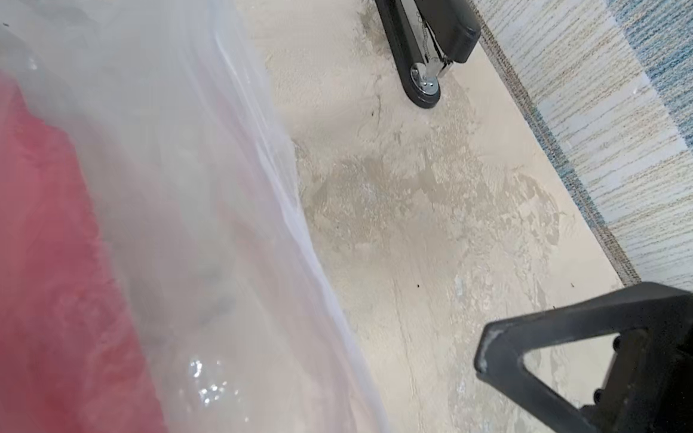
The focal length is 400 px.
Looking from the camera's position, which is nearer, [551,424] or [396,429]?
[551,424]

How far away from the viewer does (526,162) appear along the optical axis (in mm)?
398

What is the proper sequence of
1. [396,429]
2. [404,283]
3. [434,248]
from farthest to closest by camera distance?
[434,248] → [404,283] → [396,429]

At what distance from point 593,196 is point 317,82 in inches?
13.67

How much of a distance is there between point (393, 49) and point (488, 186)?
0.14 meters

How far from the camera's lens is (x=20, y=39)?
0.775 ft

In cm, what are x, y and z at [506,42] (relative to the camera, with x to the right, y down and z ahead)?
(19.3, -19.3, 47.8)

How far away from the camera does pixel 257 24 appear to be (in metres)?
0.32

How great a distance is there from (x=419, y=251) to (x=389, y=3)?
0.718ft

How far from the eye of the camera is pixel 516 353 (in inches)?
4.63

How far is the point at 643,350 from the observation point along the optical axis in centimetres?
11.3

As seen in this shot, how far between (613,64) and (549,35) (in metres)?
0.08

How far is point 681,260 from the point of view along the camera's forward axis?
39.4cm

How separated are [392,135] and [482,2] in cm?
26.9

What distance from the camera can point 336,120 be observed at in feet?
1.01

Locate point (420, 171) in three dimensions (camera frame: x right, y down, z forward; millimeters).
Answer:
(61, -34, 327)

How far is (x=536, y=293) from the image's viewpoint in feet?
1.09

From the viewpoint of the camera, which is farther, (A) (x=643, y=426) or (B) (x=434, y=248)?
(B) (x=434, y=248)

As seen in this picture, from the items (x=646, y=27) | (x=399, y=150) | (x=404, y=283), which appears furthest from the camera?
(x=646, y=27)

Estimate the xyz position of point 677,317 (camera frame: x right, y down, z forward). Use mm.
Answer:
(106, 30, 112)

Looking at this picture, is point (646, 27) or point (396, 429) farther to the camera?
point (646, 27)

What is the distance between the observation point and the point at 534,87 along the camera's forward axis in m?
0.47

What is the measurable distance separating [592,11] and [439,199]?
0.857ft
